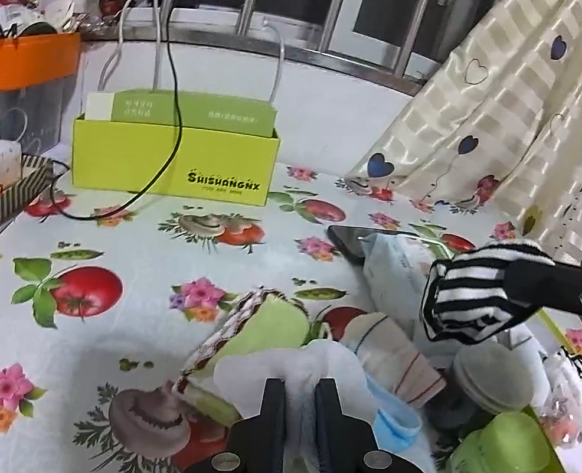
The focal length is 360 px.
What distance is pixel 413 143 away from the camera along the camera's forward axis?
24.11 inches

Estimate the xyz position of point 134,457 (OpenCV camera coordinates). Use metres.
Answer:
(-0.093, 0.124, 0.167)

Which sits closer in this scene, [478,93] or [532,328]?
[532,328]

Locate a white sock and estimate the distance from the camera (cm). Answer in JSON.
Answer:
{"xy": [298, 374], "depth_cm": 11.9}

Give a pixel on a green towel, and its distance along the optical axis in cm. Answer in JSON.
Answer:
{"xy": [272, 324], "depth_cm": 24.2}

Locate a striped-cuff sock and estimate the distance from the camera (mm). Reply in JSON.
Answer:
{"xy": [393, 356], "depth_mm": 227}

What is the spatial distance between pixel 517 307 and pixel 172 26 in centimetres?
64.9

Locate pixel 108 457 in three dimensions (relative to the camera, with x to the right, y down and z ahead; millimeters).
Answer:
(-108, 123, 162)

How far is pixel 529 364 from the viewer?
260 millimetres

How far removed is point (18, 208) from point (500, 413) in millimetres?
519

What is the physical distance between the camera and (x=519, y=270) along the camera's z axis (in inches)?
5.40

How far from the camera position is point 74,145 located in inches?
15.83

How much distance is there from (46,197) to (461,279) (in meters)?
0.458

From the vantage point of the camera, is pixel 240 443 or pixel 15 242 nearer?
pixel 240 443

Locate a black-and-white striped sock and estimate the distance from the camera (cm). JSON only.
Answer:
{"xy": [473, 294], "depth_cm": 15.0}

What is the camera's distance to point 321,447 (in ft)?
0.258

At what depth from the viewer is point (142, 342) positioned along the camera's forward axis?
0.807 ft

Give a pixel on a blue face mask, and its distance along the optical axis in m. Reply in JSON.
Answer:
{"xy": [393, 421], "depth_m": 0.198}

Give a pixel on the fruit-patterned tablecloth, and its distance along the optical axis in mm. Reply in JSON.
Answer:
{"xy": [74, 351], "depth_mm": 220}

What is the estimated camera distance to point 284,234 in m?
0.438

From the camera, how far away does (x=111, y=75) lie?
0.550 meters

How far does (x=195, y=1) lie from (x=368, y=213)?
493mm

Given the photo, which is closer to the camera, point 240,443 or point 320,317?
point 240,443
